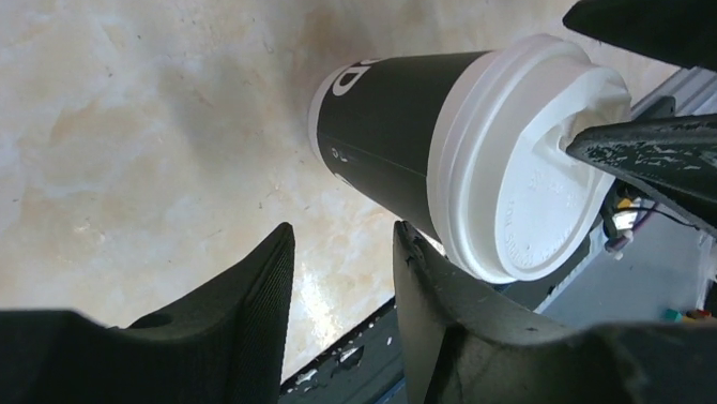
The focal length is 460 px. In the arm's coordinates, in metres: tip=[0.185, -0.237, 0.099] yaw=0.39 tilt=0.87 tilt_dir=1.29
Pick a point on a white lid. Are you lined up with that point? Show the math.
White lid: at (514, 194)
Where the gripper would land if lowered straight down: (232, 179)
Gap right in the picture ≈ 0.042 m
Gap up in the picture ≈ 0.013 m (measured parallel to the ground, though from here the point appears below the landing spot)
Picture right, in the arm's axes = (cos(yaw), sin(yaw)) = (cos(0.39), sin(0.39)) = (0.925, 0.380)
Picture up, in the arm's axes = (-sin(yaw), cos(yaw)) = (-0.380, 0.925)
Move = gap right × picture right + gap up × picture up = 0.042 × (0.925, 0.380) + 0.013 × (-0.380, 0.925) = (0.034, 0.028) m
New position = tip + move = (0.185, -0.237) + (0.034, 0.028) = (0.219, -0.209) m
Distance to move = √(0.034² + 0.028²) = 0.044 m
Lined up (within 0.02 m)? 0.044 ≥ 0.02, so no
